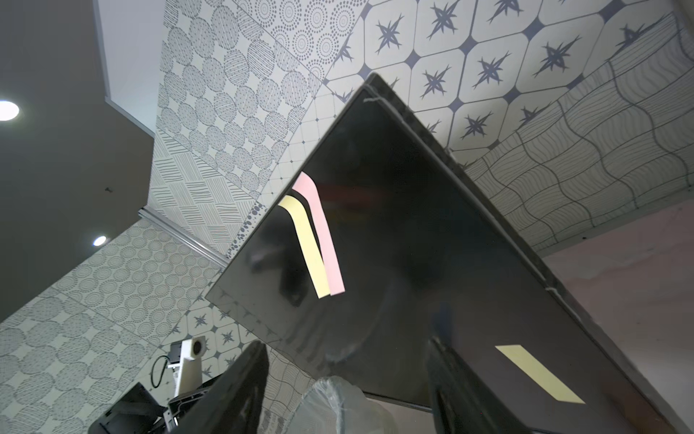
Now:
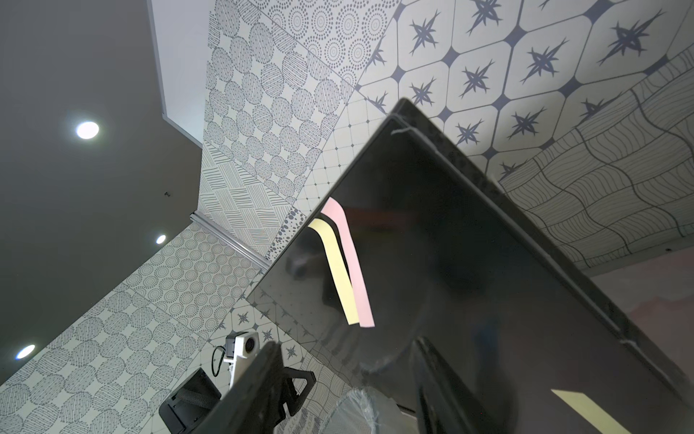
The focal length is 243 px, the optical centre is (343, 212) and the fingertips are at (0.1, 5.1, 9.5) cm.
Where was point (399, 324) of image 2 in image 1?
[365, 311]
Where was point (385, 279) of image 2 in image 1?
[353, 261]
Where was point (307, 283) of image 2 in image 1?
[265, 277]
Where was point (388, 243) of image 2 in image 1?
[358, 225]
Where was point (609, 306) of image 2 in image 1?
[539, 261]
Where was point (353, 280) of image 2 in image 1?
[324, 254]
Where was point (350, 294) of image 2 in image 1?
[321, 268]
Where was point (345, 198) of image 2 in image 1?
[317, 173]
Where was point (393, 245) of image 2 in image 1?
[363, 226]
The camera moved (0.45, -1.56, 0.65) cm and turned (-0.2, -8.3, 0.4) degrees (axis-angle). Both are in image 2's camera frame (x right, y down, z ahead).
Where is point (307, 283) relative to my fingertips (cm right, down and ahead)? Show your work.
In image 1: (265, 277)
Lens distortion: small
Without the rotation = (265, 277) rotated by (0.2, 8.3, -0.4) degrees = (303, 274)
Disparity in y = 274 - 283 = -9 px, too small to triangulate
Estimated depth ~ 28.0 cm
Right of the camera ~ -4.2 cm
Down from the camera ~ 7.7 cm
Offset = (right, down, depth) - fingertips = (-4.2, 7.7, 28.0) - (0.1, 5.1, 9.5) = (-4.3, 2.6, 18.5) cm
Between the fingers? no
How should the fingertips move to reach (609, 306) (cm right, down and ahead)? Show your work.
In image 1: (539, 261)
Lens distortion: small, but non-square pixels can throw off triangulation
Estimated depth ~ 11.1 cm
Right of the camera ~ 12.2 cm
Down from the camera ~ 4.0 cm
Offset = (right, down, depth) - fingertips = (12.2, 4.0, 11.1) - (0.1, 5.1, 9.5) = (12.1, -1.1, 1.6) cm
Between the fingers? no
